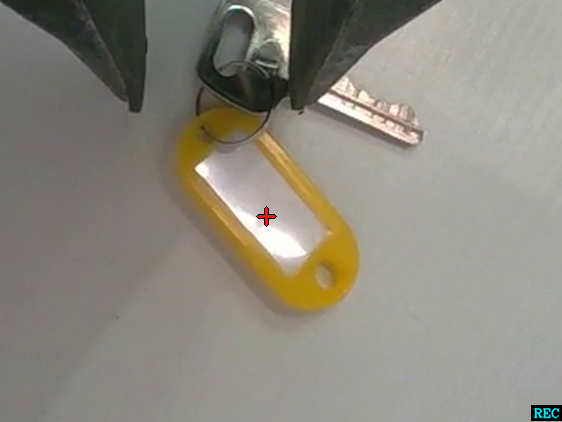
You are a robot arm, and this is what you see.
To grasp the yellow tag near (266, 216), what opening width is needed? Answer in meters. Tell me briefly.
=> The physical width of the yellow tag near (266, 216) comes out to 0.023 metres.
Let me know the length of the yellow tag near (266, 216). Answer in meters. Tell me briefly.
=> Judging from the image, the yellow tag near (266, 216) is about 0.049 metres long.
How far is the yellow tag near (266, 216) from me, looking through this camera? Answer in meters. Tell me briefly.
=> The yellow tag near (266, 216) has a depth from the camera of 0.156 metres.
